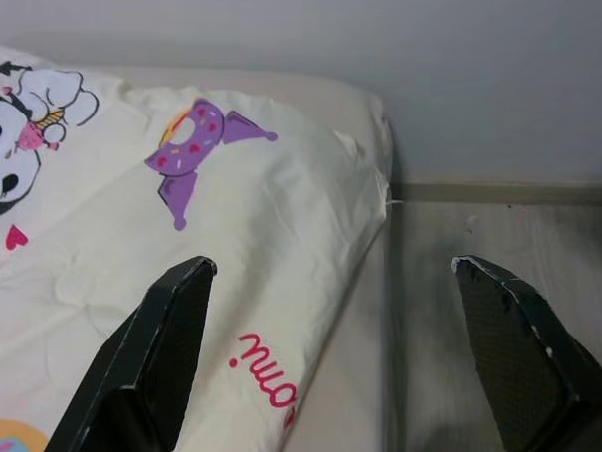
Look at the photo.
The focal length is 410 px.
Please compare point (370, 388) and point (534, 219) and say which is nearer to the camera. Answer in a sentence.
Point (370, 388) is closer to the camera.
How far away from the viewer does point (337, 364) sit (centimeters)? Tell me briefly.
Somewhere near 37.0 cm.
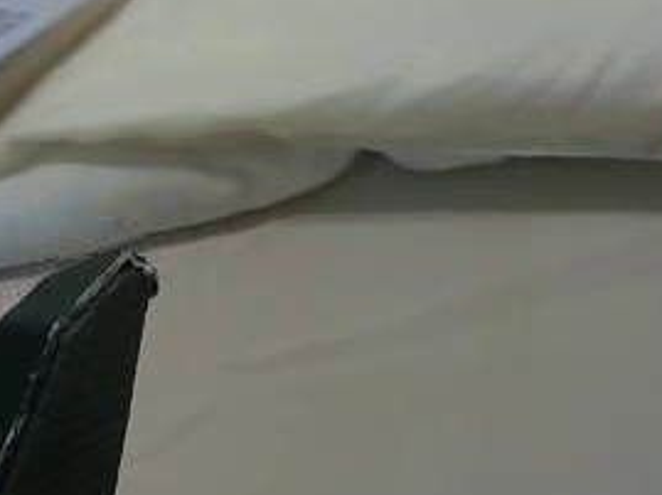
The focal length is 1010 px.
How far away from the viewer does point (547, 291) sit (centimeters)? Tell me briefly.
Somewhere near 25.0 cm.
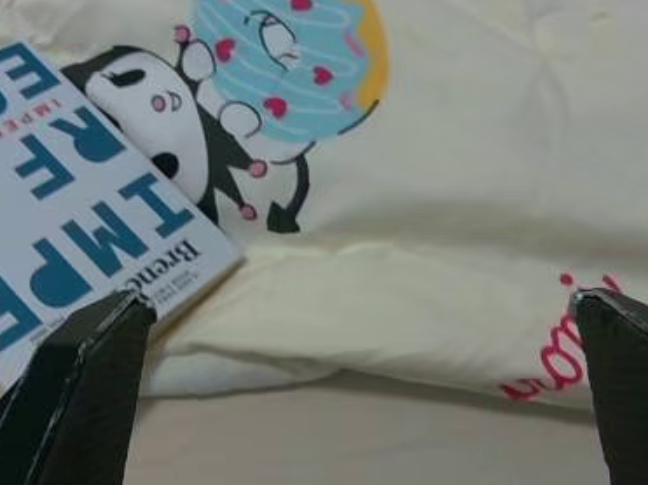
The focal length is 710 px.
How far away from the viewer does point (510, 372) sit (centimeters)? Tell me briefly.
Somewhere near 34.5 cm.
